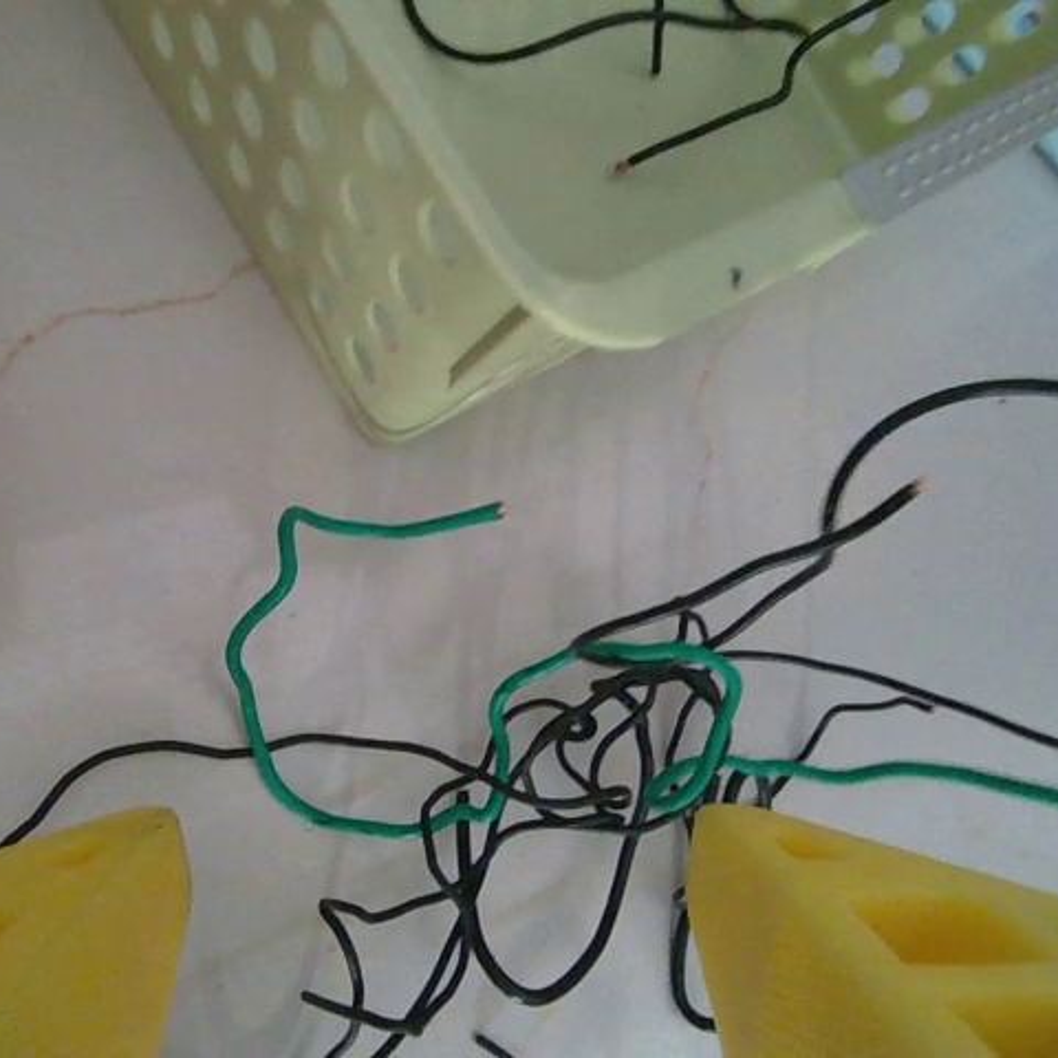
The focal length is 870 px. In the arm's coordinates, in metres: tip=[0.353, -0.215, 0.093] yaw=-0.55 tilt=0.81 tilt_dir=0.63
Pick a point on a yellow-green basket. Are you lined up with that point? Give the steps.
Yellow-green basket: at (380, 245)
Spot straight below the gripper: (288, 823)
Offset right in the image: about -0.002 m
Offset up in the image: about 0.087 m
Image right, in the arm's axes = (cos(yaw), sin(yaw)) = (cos(-0.55), sin(-0.55)) = (0.853, -0.523)
Image up, in the arm's axes = (-sin(yaw), cos(yaw)) = (0.523, 0.853)
Move = offset right * image right + offset up * image up = -0.002 * (0.853, -0.523) + 0.087 * (0.523, 0.853) = (0.044, 0.075) m
Goal = tip + move = (0.353, -0.215) + (0.044, 0.075) = (0.397, -0.140) m
Distance to move = sqrt(0.044^2 + 0.075^2) = 0.087 m
Lined up (within 0.02 m)? 0.087 >= 0.02, so no
